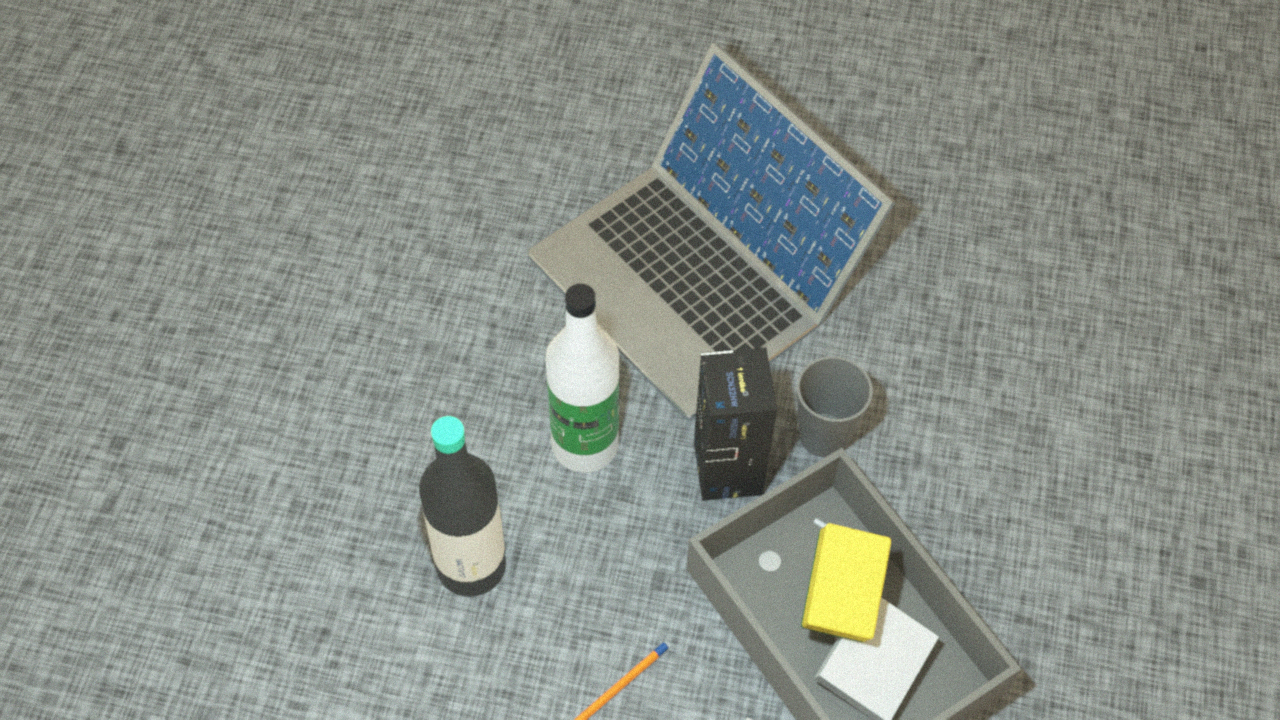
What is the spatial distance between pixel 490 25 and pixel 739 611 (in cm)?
90.9

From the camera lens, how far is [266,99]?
216.2 centimetres

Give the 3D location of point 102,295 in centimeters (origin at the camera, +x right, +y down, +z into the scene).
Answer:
(-63.7, -7.6, 200.5)

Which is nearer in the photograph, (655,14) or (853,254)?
(853,254)

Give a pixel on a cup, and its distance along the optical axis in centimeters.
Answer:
(831, 399), 190.6 centimeters

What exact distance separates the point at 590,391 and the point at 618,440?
171mm

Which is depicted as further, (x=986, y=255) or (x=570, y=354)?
(x=986, y=255)

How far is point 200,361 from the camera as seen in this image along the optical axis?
1.959m

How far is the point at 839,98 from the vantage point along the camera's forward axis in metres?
2.174

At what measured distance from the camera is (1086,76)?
2198mm

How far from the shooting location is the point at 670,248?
2.035m

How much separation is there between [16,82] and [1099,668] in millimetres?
1505

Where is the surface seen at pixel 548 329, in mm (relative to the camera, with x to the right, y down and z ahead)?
(-108, -36, 1988)

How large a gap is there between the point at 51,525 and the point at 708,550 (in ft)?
2.357

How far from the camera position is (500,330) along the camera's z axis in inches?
78.20

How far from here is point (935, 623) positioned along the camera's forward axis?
1799 mm

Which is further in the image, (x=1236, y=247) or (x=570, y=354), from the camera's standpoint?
(x=1236, y=247)

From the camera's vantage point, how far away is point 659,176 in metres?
2.091
